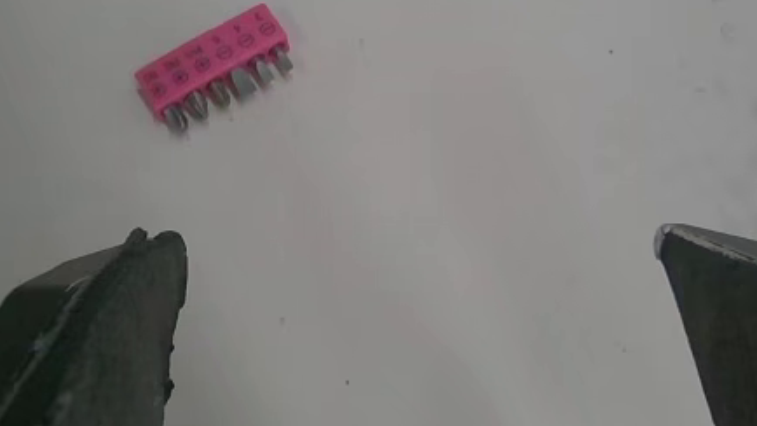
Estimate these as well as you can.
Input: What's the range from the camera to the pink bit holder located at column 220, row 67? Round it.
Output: Roughly 20 centimetres from the viewpoint.
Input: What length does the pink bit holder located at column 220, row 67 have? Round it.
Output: My estimate is 5 centimetres.
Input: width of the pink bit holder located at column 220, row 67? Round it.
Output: Looks like 2 centimetres.
